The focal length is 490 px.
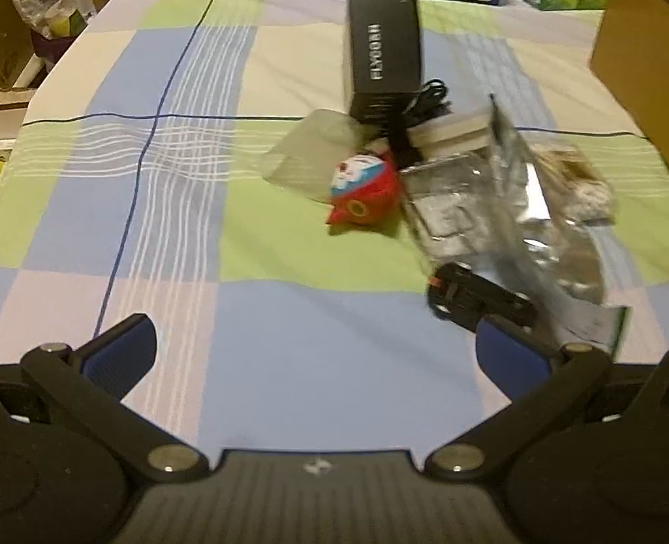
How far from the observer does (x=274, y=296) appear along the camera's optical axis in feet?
0.954

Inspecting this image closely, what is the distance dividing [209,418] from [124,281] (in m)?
0.109

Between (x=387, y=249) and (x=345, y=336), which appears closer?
(x=345, y=336)

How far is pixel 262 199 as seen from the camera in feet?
1.115

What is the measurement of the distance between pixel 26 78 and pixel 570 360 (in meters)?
1.322

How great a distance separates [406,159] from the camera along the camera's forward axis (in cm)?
34.2

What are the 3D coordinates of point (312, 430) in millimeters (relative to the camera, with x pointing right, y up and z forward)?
(-11, -82, 242)

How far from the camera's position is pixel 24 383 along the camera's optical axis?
0.081 meters

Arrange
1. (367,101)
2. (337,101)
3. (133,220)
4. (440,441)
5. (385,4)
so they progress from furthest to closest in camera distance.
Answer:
1. (337,101)
2. (133,220)
3. (367,101)
4. (385,4)
5. (440,441)

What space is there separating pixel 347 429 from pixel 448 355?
7.2cm

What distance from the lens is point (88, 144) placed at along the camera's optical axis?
0.370m

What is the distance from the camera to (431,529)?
52 mm

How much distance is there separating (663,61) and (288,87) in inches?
14.06

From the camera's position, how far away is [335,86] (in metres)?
0.423

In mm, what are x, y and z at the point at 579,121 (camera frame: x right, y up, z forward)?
(236, 136, 407)

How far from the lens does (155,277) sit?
0.296 meters

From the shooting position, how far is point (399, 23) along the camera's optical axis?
0.268 m

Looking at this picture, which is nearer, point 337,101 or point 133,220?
point 133,220

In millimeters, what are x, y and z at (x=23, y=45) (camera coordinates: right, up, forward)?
(-821, 565, 983)

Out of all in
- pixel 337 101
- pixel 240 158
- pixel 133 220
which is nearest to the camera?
pixel 133 220

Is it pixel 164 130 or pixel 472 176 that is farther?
pixel 164 130

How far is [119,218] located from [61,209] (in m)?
0.053

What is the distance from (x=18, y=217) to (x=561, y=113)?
0.485 meters
